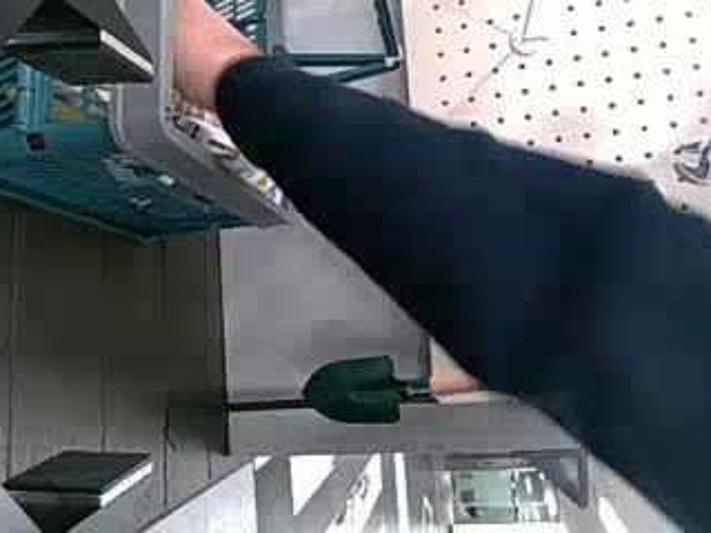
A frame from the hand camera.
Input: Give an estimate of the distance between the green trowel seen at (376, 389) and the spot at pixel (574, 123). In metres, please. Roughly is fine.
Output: 0.34 metres
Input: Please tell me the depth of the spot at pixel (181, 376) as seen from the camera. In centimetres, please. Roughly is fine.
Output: 52 centimetres
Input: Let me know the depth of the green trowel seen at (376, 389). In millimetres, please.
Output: 432 millimetres
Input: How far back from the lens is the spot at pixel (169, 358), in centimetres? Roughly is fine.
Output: 50 centimetres
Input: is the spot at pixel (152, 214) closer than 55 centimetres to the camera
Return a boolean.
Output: true
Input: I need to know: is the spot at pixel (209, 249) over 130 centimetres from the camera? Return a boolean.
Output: false
